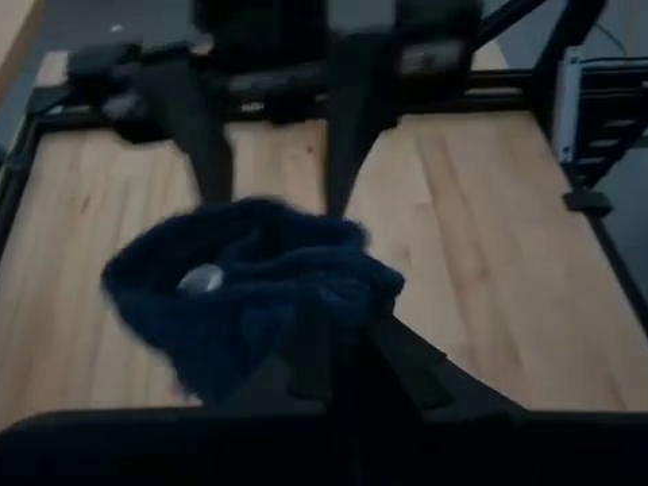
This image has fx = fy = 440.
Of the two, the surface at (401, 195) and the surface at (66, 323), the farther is the surface at (401, 195).
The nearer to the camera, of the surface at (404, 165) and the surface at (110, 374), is the surface at (110, 374).
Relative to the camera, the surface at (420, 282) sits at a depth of 507 mm.
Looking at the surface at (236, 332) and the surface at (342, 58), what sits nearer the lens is the surface at (236, 332).
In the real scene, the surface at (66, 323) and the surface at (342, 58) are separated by 438 mm, point to point.
